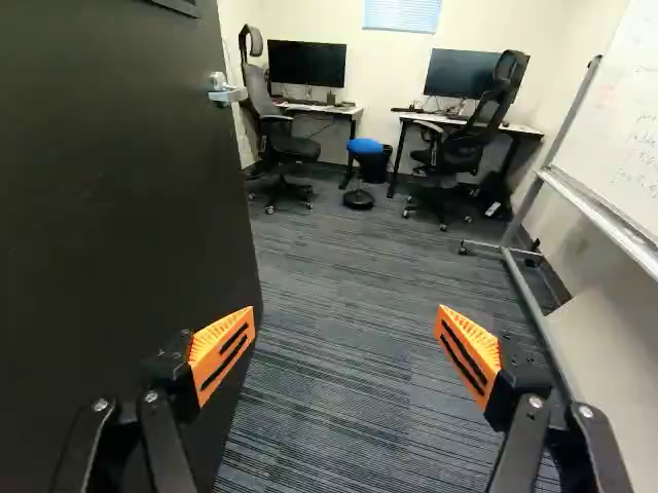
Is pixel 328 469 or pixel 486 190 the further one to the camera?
pixel 486 190

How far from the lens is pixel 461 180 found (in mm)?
2891

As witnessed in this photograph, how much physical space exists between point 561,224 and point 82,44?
229.4 cm

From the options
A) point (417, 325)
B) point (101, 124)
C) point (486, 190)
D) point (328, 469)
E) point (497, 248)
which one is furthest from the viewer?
point (486, 190)

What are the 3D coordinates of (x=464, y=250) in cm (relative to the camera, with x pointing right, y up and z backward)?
(96.7, 6.0, -186.9)

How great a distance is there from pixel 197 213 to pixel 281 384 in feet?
2.600

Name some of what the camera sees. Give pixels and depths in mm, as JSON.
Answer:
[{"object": "handle", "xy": [226, 95], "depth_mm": 606}]

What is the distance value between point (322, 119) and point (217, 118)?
8.702ft

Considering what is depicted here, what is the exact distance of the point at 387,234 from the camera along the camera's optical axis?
2.058 meters

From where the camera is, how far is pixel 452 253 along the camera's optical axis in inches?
74.56

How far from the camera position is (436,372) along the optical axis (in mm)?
1113

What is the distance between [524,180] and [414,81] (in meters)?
1.466

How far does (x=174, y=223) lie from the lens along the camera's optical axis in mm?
496

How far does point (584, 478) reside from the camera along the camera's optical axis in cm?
8.0

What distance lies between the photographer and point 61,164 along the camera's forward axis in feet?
0.906

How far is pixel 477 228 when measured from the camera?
88.53 inches

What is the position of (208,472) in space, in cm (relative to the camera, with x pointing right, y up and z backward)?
(-38.8, -64.6, -72.1)

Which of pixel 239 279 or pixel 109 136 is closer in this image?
pixel 109 136
